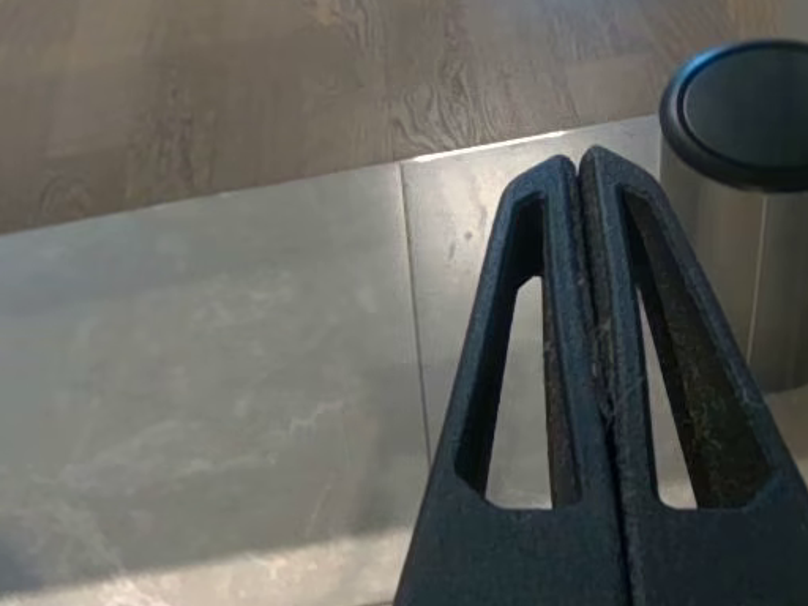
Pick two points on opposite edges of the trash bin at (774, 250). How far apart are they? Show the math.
Actual size ≈ 36.6 cm
Endpoints: (774, 41), (774, 390)
Size in the image = 390 - 41 = 349 px
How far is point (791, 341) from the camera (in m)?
1.034
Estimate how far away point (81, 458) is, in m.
1.119
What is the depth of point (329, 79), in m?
1.501
